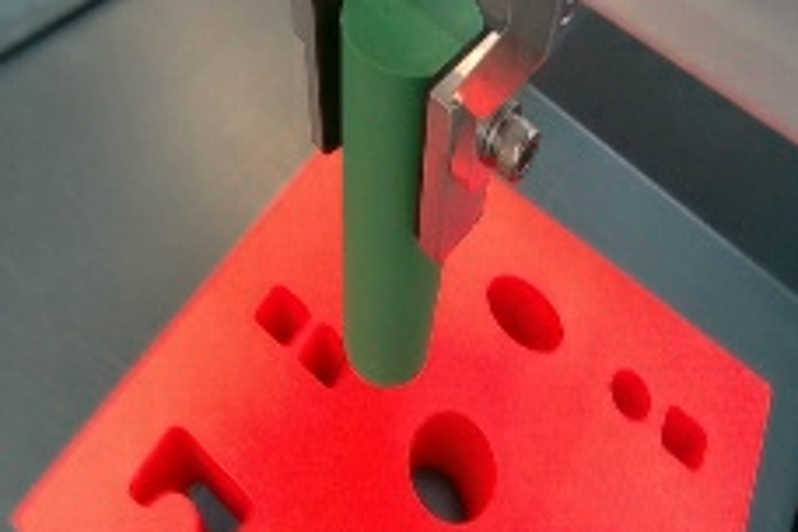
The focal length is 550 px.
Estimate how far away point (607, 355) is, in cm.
24.9
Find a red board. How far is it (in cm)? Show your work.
Location: (600, 453)
Opposite edges: (101, 412), (742, 524)
Apparent span = √((742 − 101)² + (524 − 412)²) = 651 px
Actual span ≈ 26.1 cm
Distance = focal length × actual span ÷ apparent span = 550 × 26.1 ÷ 651 = 22.1 cm
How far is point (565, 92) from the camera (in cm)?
38.4
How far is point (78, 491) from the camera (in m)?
0.201
